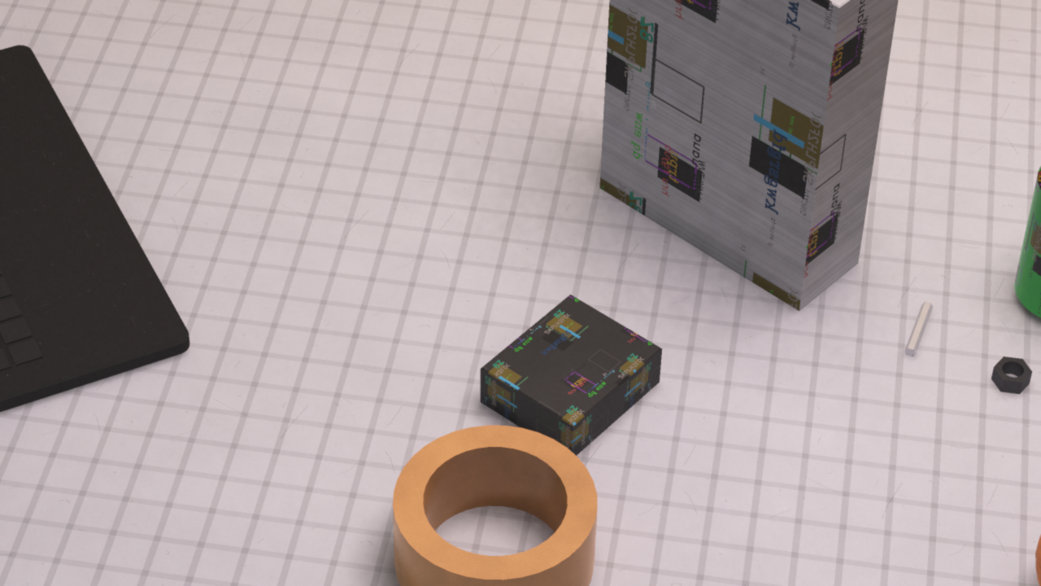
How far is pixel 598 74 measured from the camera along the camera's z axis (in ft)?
5.36

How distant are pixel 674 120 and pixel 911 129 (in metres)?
0.21

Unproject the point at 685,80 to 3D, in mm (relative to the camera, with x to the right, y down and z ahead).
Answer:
(96, -123, 1438)

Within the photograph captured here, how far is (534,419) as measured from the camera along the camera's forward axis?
1.39 m

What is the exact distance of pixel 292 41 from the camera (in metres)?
1.65

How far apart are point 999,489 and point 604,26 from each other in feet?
1.52

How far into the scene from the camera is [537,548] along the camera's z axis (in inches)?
50.26

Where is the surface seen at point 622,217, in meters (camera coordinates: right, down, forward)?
(0.063, -0.047, 1.532)

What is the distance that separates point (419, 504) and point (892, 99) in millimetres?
498

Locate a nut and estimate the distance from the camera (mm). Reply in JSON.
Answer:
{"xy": [1012, 369], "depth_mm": 1437}

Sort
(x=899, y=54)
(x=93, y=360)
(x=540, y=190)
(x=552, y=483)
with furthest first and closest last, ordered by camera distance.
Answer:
(x=899, y=54) > (x=540, y=190) > (x=93, y=360) > (x=552, y=483)

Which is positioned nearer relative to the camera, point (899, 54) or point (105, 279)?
point (105, 279)

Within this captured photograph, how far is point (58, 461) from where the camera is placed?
1379 mm

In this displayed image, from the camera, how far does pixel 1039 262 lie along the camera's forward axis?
1.44m

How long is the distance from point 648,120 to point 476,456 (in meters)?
0.26

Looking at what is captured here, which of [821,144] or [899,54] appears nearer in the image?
[821,144]

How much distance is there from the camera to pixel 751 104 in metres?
1.41

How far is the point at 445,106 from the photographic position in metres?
1.61
